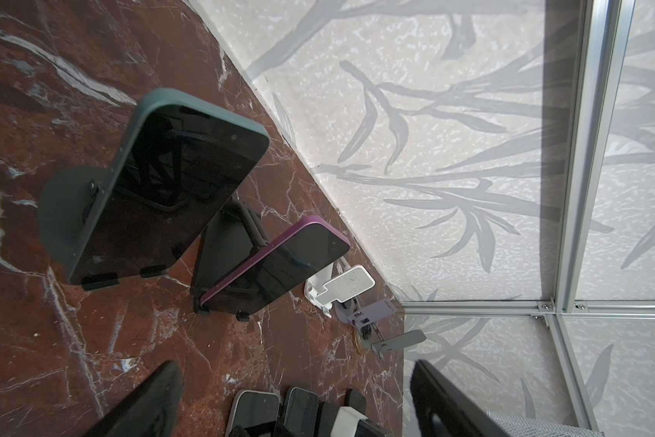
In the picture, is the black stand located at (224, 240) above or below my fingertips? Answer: above
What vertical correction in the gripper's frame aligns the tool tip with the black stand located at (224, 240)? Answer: 6.1 centimetres down
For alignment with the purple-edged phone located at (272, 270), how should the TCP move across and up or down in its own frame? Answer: 2.0 centimetres to the left, 4.9 centimetres down
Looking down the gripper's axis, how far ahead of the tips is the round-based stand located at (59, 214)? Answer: 11.9 centimetres
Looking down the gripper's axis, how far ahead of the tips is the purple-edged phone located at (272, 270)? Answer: 13.3 centimetres
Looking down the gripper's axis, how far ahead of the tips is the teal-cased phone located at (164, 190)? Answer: 7.0 centimetres
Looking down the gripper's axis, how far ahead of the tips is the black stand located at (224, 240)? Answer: 20.8 centimetres
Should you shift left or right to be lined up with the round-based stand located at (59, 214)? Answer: left
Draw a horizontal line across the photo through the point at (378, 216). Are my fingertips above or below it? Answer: below
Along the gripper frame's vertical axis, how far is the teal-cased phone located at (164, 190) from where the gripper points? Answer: 4.3 centimetres up
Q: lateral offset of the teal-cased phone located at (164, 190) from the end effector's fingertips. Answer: 6.8 centimetres to the left
